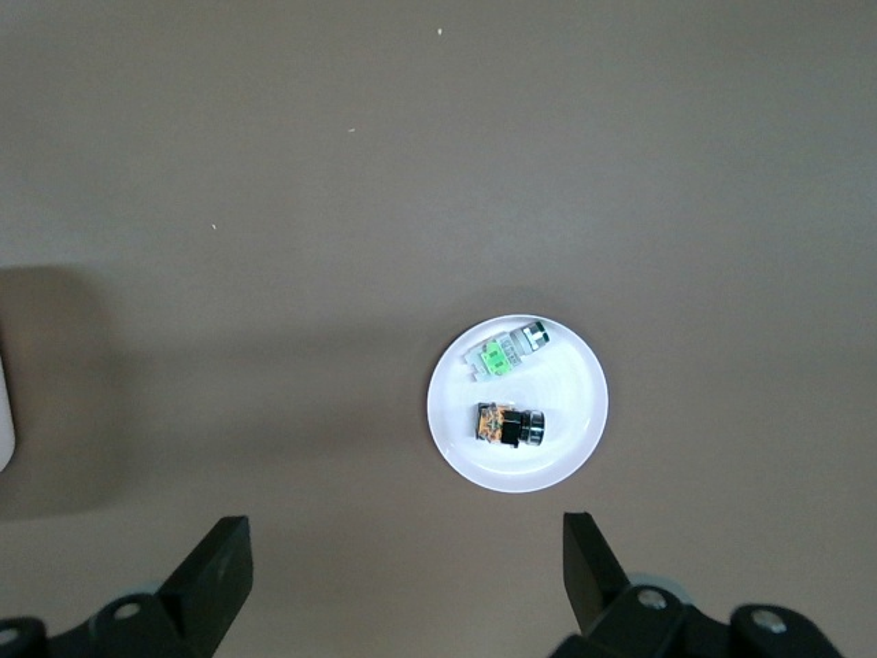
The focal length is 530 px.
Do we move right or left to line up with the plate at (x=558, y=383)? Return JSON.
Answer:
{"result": "right"}
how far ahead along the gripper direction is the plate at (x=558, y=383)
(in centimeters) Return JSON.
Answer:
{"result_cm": 38.3}
